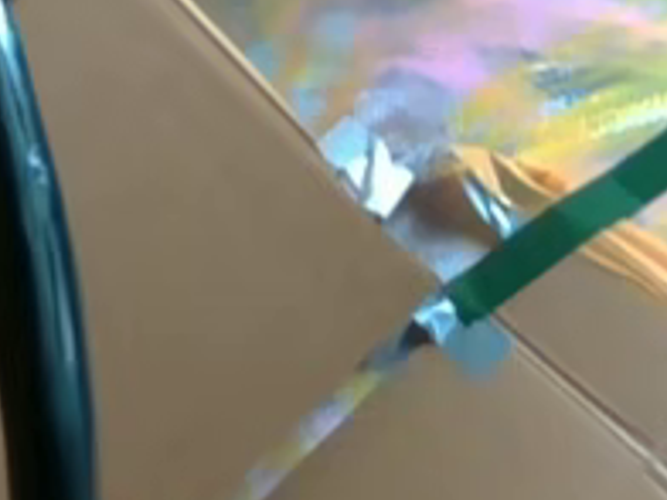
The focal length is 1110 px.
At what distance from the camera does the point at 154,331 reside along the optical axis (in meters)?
0.793

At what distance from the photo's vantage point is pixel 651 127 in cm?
107.1

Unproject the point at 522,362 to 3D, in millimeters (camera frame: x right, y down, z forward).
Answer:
(161, 102, 1043)

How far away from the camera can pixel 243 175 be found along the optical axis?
29.51 inches

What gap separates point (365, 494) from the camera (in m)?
1.054

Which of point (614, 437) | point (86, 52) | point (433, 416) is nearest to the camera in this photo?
point (86, 52)

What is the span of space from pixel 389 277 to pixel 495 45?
11.98 inches

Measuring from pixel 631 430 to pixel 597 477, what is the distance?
0.159 feet

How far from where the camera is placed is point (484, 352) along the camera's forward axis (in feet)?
3.471

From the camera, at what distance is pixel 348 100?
3.960 ft

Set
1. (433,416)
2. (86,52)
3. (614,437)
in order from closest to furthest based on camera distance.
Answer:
(86,52)
(614,437)
(433,416)

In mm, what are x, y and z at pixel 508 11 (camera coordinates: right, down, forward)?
(163, -232, 1166)

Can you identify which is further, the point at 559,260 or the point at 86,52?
the point at 559,260

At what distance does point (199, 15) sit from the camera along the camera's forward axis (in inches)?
25.12

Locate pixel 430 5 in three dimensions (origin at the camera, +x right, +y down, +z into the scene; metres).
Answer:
(0.091, -0.250, 1.205)

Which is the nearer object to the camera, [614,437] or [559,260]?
[614,437]

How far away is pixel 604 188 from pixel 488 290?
0.438 feet

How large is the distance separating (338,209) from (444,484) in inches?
12.21

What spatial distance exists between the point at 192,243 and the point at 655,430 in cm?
44.5

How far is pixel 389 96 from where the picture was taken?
1.187m

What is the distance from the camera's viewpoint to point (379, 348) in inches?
42.63

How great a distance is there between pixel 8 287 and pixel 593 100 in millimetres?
1074
